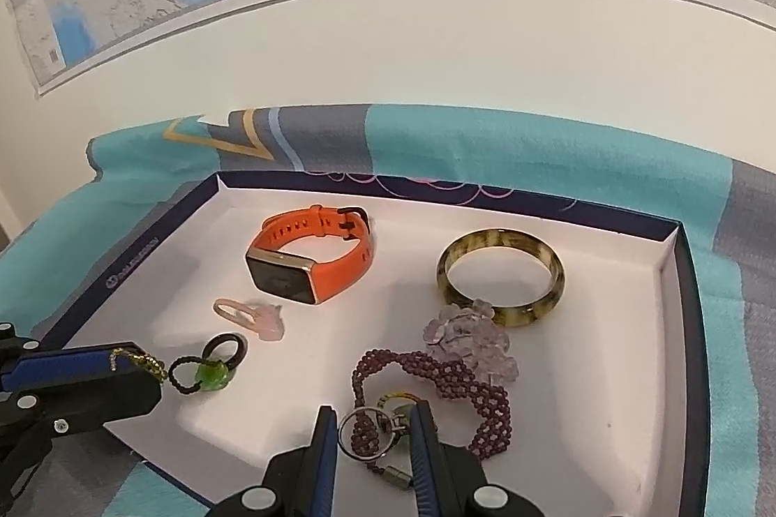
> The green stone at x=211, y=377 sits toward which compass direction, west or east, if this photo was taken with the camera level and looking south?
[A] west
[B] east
[B]
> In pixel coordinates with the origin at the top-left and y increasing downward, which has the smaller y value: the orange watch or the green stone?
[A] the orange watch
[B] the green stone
[A]
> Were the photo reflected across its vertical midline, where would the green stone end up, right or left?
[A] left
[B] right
[B]
